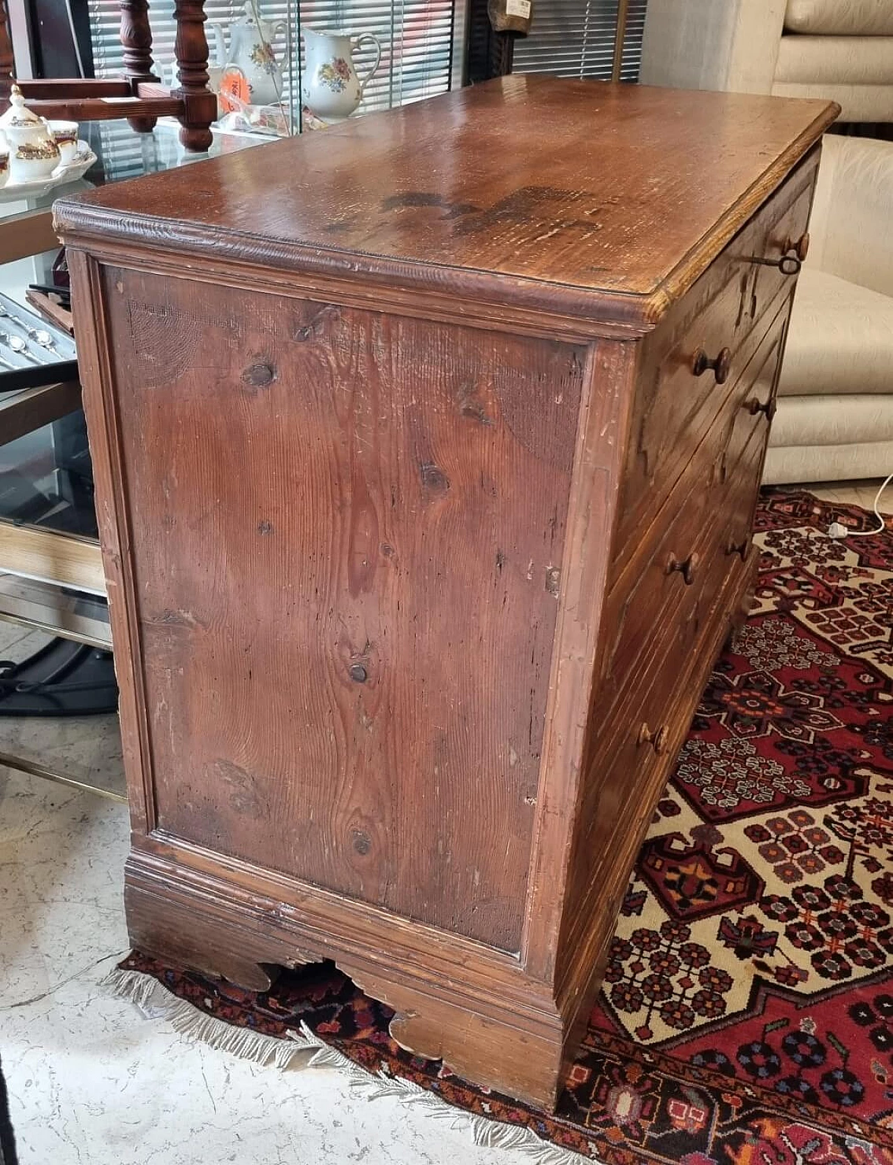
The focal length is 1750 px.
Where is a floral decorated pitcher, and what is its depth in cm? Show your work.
Position in the image: (333, 74)
Opposite edges: (328, 120), (340, 33)
Size in pixels = √((340 − 328)² + (120 − 33)²) = 88 px
Real size ≈ 18.0 cm
Distance from the camera = focal length × real size / size in pixels = 1750 × 18.0 / 88 = 358.0 cm
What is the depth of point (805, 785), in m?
2.938
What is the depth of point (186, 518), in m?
2.176
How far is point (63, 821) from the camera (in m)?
2.740
